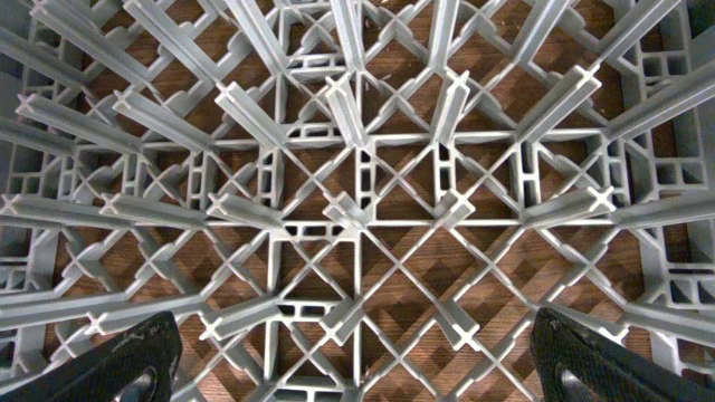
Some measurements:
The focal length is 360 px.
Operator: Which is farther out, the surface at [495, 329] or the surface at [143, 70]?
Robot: The surface at [143, 70] is further.
